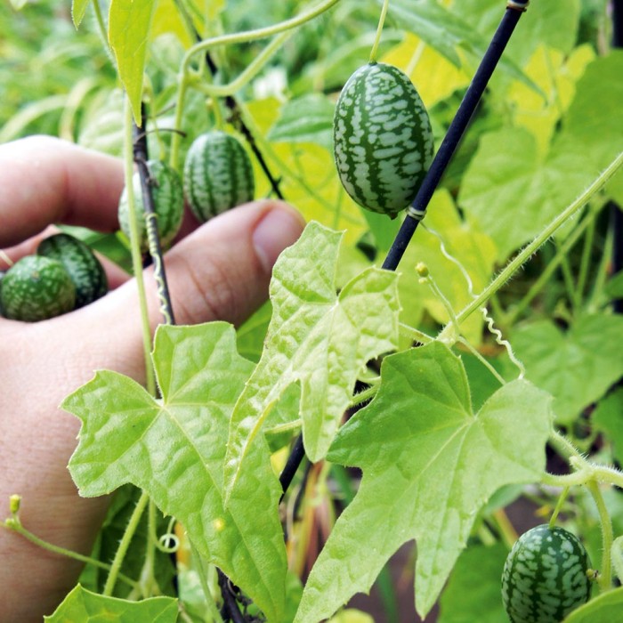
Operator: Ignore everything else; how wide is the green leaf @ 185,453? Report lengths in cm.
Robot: roughly 5.1 centimeters
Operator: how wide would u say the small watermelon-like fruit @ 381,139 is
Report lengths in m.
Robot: roughly 0.022 meters
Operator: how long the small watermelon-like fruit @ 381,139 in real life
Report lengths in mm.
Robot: roughly 34 millimeters
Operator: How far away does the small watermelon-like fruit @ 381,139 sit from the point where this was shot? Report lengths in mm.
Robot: roughly 244 millimeters
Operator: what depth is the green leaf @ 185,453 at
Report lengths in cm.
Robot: roughly 26.2 centimeters
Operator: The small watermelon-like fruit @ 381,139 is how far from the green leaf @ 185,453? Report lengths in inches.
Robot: roughly 3.5 inches
